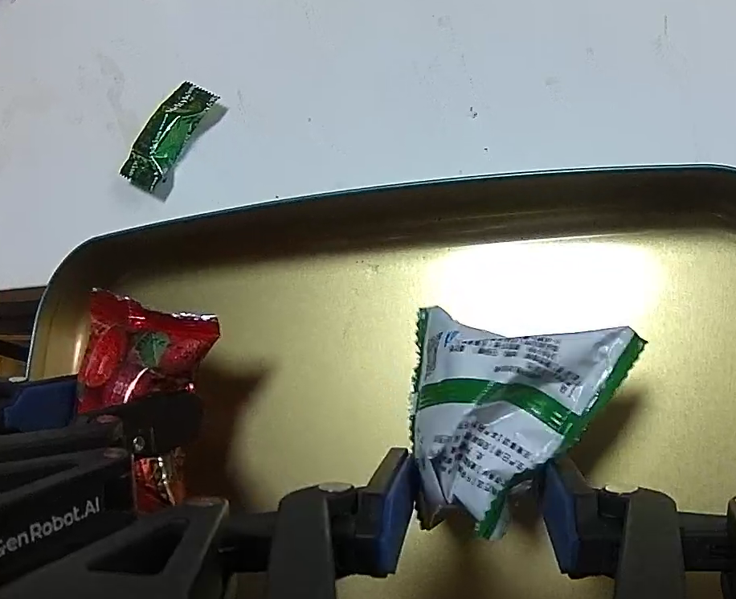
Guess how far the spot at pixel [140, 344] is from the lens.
7.8 in.
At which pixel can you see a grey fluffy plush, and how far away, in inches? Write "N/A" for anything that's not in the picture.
N/A
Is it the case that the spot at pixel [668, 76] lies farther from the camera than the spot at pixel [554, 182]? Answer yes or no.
Yes.
